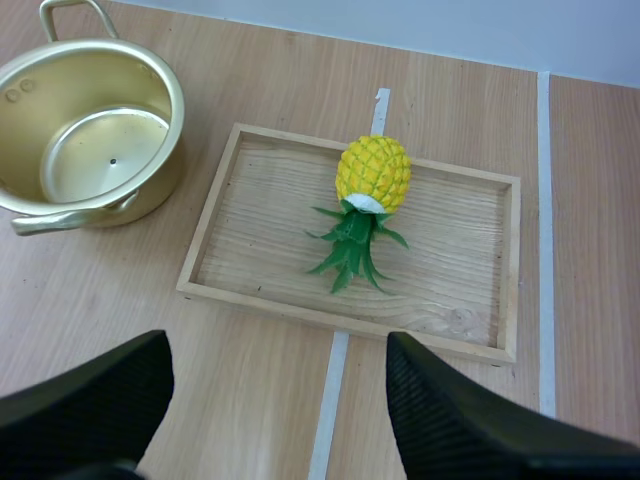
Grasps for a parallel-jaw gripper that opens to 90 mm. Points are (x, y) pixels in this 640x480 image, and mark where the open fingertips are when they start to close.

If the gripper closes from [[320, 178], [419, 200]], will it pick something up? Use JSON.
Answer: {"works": true}

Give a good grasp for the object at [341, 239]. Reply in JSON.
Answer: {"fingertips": [[319, 199], [408, 223]]}

